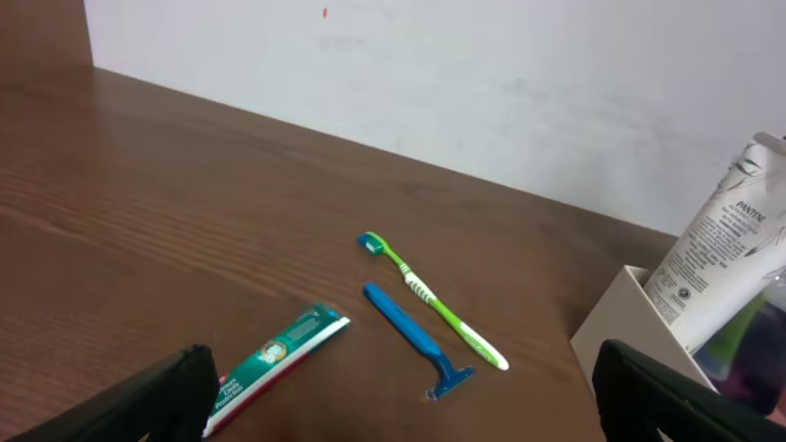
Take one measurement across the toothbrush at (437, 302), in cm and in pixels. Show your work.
Actual size ~ 18.2 cm
Edge pixels: (363, 234), (507, 367)
Size in pixels = sqrt((507 - 363)**2 + (367 - 234)**2) = 196 px
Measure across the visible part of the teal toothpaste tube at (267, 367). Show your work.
Actual size ~ 2.2 cm
Edge pixels: (255, 352), (277, 379)
Size in pixels = sqrt((277 - 255)**2 + (379 - 352)**2) = 35 px
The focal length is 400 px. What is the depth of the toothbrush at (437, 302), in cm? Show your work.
Depth = focal length * actual size / size in pixels = 400 * 18.2 / 196 = 37.1 cm
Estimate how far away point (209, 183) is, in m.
0.436
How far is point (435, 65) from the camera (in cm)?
54.6
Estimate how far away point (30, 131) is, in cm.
43.6
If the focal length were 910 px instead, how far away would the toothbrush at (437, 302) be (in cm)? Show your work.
Depth = focal length * actual size / size in pixels = 910 * 18.2 / 196 = 84.5 cm
